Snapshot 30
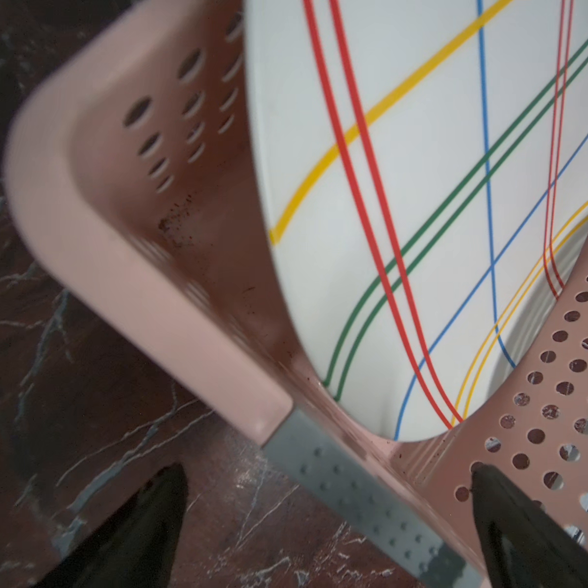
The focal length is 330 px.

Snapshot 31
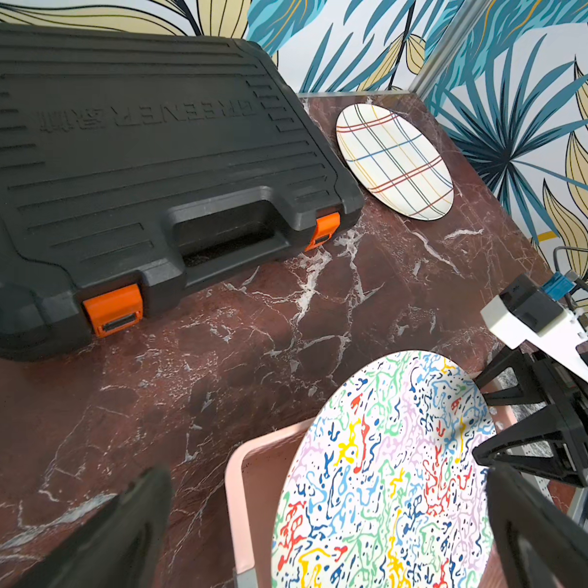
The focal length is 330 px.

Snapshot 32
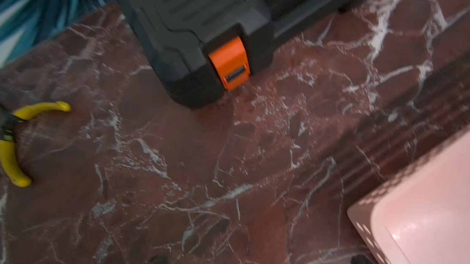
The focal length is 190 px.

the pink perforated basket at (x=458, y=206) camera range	20 cm.
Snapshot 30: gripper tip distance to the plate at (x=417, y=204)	8 cm.
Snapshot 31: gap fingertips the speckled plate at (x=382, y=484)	22 cm.
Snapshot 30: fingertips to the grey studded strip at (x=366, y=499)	2 cm.
